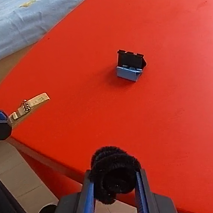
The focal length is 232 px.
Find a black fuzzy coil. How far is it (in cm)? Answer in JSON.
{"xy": [113, 168], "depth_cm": 11.4}
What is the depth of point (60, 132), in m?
0.288
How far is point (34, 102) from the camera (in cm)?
19.4
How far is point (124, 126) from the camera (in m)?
0.276
